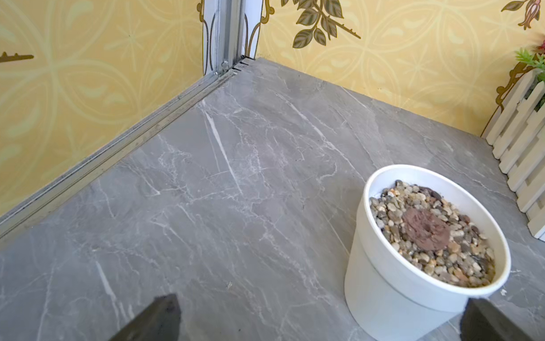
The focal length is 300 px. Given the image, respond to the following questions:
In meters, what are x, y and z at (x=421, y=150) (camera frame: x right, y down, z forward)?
(0.207, -0.026, 0.385)

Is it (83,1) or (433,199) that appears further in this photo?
(83,1)

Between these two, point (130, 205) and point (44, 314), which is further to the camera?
point (130, 205)

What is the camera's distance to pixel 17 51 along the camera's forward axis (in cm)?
25.1

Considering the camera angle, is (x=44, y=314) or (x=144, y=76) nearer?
(x=44, y=314)

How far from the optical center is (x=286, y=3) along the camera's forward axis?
1.546 feet

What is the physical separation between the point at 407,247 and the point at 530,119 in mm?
332

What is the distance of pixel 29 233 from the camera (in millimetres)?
235

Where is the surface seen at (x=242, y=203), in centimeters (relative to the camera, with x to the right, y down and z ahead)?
(-2.4, 2.6, 27.5)

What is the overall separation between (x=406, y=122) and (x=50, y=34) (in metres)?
0.43

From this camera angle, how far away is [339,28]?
46.0 centimetres

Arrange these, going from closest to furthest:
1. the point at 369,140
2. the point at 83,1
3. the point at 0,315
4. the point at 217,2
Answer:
the point at 0,315
the point at 83,1
the point at 369,140
the point at 217,2

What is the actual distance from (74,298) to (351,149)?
0.28 meters

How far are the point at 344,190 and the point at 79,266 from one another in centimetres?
22.1

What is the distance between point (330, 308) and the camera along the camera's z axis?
217mm

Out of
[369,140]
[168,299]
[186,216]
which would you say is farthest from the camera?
[369,140]

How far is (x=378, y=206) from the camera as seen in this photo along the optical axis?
186 mm

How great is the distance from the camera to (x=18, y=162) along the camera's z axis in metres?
0.28

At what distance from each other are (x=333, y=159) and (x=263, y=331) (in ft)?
0.63

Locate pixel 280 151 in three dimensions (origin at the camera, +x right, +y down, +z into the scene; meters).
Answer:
(0.012, -0.021, 0.337)

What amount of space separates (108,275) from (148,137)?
14.4cm

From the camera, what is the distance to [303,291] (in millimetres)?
224

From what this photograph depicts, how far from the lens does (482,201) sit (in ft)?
1.07
